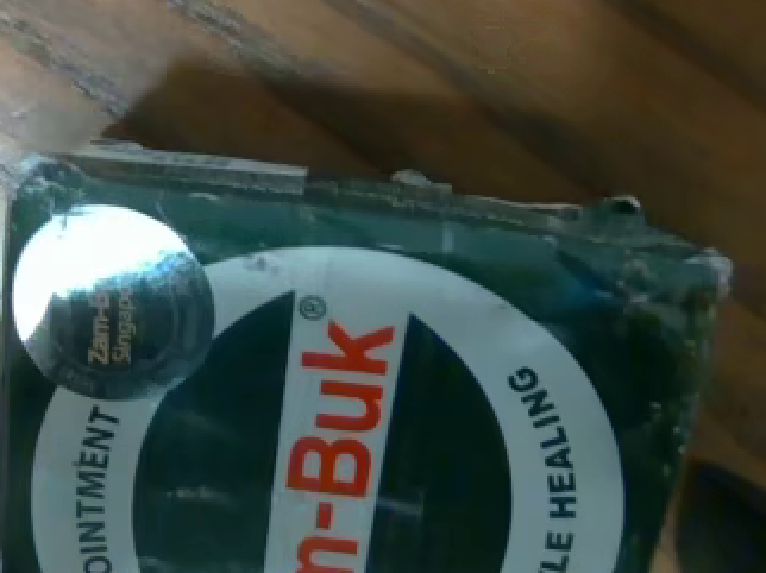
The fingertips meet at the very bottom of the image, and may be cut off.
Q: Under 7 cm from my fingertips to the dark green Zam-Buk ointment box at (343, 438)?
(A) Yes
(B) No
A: A
